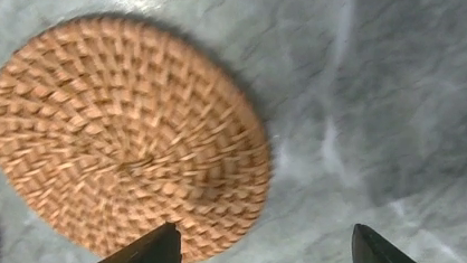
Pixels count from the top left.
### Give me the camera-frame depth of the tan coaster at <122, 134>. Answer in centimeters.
I'd estimate 14.7 centimeters.

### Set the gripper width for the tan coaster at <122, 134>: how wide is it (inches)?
Roughly 3.8 inches.

